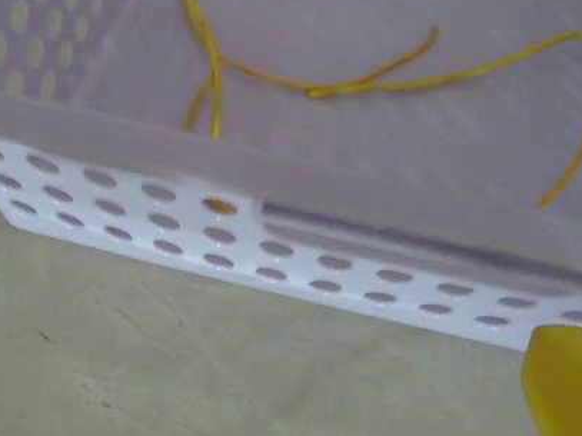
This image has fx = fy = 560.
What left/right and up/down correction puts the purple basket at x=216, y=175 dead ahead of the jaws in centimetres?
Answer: You'd go 0.4 centimetres to the left and 2.3 centimetres up.
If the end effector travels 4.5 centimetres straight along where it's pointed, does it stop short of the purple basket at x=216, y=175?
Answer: No.
